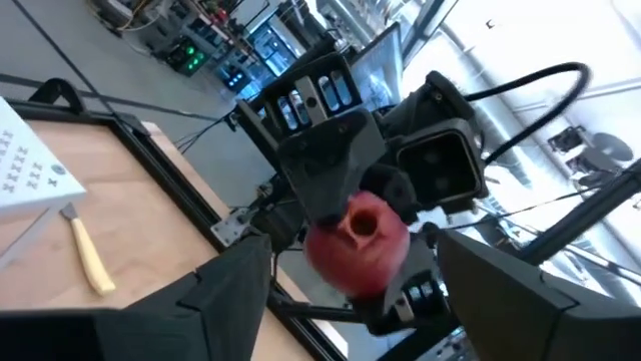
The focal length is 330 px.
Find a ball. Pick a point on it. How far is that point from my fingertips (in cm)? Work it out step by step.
Where the fingertips would meet: pixel (353, 240), depth: about 11.0 cm
Ball: pixel (356, 244), depth: about 12.7 cm
Ahead = object depth - fingertip depth = 12.7 - 11.0 = 1.7 cm
Right of the fingertips: about 0.3 cm
Down from the fingertips: about 0.4 cm
Straight-line distance = sqrt(ahead^2 + right^2 + down^2) = sqrt(1.7^2 + 0.3^2 + 0.4^2) = 1.8 cm
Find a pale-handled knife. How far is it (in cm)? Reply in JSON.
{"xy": [88, 252], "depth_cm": 38.2}
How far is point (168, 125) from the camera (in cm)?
312.9
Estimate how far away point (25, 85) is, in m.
1.911
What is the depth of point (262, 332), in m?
0.576
